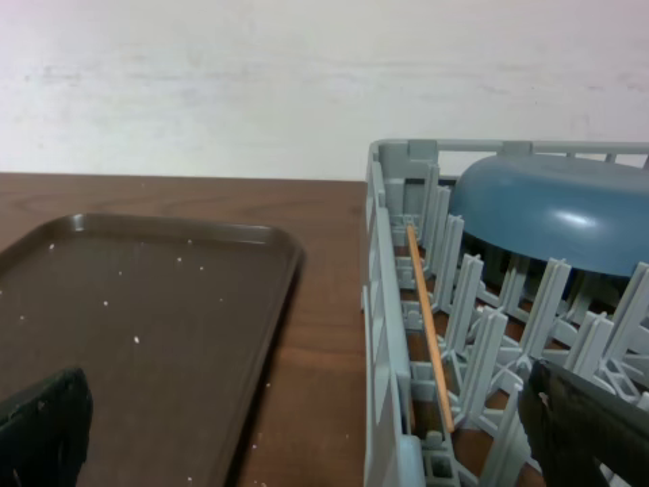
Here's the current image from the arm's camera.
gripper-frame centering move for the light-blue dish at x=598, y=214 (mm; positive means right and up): [195, -31]
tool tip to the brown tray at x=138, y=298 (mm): 333
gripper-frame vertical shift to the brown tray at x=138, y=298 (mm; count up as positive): -139
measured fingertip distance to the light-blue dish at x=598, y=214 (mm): 278
